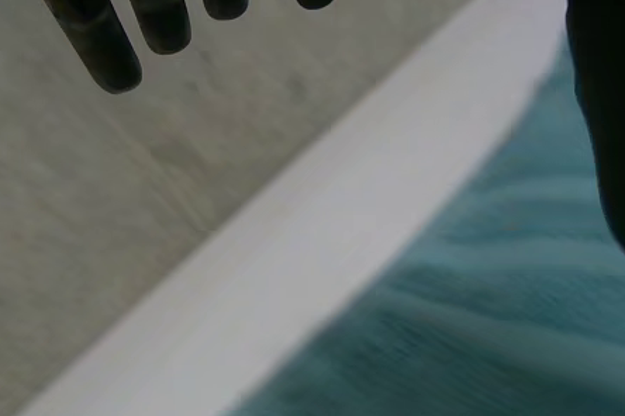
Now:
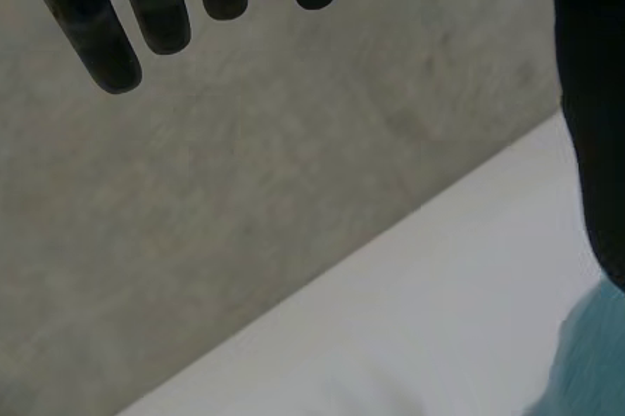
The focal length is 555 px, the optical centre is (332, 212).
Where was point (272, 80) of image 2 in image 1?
[1, 122]
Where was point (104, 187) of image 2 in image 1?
out of view
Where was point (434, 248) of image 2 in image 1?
[211, 283]
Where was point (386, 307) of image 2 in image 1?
[154, 362]
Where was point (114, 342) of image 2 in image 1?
out of view
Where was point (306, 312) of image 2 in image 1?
[77, 384]
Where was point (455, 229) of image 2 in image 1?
[233, 259]
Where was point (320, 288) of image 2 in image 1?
[98, 351]
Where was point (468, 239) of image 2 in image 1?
[242, 268]
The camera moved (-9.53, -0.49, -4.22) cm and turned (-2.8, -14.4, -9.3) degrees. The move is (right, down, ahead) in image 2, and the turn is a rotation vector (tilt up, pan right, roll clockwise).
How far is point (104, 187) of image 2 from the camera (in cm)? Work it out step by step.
Same point in image 1: out of view, so can't triangulate
Depth ≈ 62.5 cm
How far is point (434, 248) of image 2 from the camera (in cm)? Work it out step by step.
Same point in image 1: (211, 283)
Lens distortion: small
Corrected for the turn = (211, 283) rotated by (2.8, 14.4, 9.3) degrees = (345, 245)
Disparity in x = 345 − 434 = -89 px
Pixels from centre = 345 − 332 = 13 px
Depth = (focal length × move right − pixels from centre × move ahead) ÷ disparity = (555 × (-9.53) − 13 × (-4.22)) ÷ (-89) = (-5289.15 − (-54.86)) ÷ (-89) = -5234.29 ÷ (-89) = 58.8 cm
